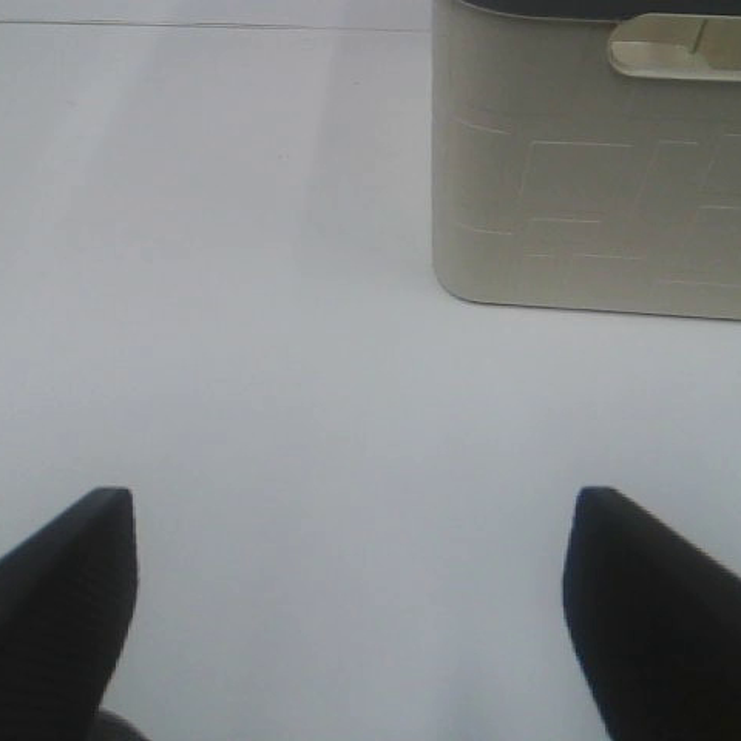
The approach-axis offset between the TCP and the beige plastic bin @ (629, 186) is 0.289 metres.
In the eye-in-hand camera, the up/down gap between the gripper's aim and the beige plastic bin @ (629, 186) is 0.007 metres up.
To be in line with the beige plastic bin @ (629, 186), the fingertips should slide 0.146 metres right.
